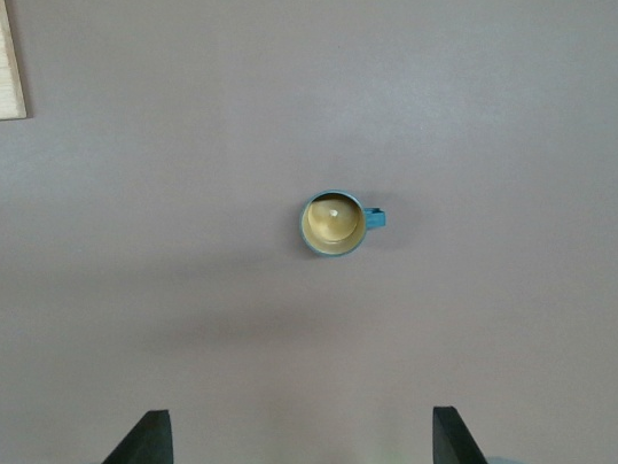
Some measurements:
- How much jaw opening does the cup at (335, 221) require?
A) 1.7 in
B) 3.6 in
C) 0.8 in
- B
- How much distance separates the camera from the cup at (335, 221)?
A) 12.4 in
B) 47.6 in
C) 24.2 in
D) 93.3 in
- C
